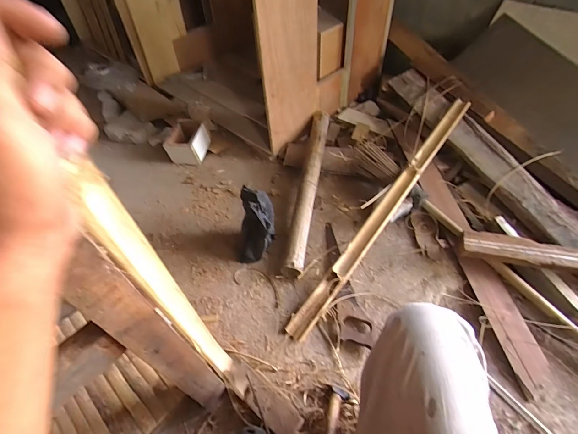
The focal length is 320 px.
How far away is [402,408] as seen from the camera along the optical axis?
0.42m

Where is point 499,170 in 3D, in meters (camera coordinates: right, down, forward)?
(0.676, -0.149, 1.023)

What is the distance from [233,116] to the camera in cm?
148.4

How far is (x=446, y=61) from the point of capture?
136.3 centimetres

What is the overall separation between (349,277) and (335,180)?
45.3 centimetres

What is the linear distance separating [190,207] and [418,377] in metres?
0.94

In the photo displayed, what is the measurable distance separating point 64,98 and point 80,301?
271 millimetres

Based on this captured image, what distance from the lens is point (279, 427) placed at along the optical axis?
664 mm

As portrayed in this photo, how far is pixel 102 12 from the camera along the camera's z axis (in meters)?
1.73

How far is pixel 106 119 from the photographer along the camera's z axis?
1.48m

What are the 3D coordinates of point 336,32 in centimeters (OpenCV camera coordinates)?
(18.7, -72.7, 125.9)

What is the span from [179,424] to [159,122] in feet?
3.91

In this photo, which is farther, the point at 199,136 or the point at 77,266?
the point at 199,136

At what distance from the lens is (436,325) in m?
0.44

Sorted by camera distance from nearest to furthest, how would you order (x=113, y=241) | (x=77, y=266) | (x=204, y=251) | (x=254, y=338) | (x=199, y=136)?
(x=113, y=241), (x=77, y=266), (x=254, y=338), (x=204, y=251), (x=199, y=136)

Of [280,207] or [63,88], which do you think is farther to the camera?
[280,207]

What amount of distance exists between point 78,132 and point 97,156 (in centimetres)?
136.1

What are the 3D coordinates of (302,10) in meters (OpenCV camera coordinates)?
(0.042, -0.656, 1.013)

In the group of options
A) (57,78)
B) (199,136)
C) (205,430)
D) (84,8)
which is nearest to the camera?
(57,78)

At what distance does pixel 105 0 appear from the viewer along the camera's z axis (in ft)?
5.28

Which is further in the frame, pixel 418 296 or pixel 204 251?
pixel 204 251

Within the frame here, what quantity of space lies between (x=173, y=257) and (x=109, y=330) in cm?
61.7

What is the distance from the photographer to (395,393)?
43.2cm
